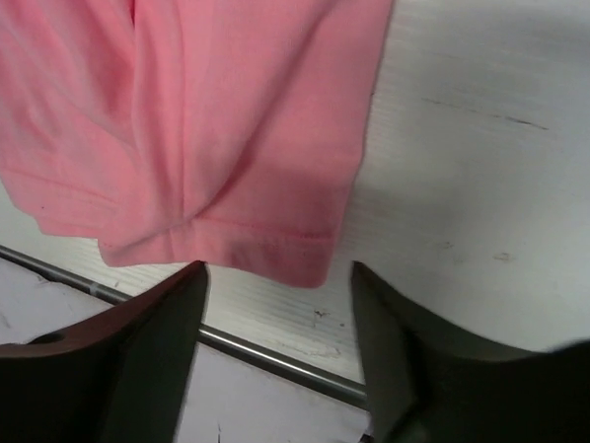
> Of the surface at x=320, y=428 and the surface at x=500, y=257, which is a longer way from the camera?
The surface at x=320, y=428
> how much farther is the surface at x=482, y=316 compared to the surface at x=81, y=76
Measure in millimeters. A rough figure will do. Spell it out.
Twenty-one millimetres
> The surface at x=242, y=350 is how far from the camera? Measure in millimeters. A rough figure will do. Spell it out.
Two hundred twenty-six millimetres
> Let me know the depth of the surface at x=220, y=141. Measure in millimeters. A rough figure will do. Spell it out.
One hundred thirty-four millimetres
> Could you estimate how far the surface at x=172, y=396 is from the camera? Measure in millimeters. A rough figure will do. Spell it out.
One hundred four millimetres
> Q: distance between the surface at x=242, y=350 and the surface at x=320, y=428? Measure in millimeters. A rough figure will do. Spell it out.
Seventy-four millimetres
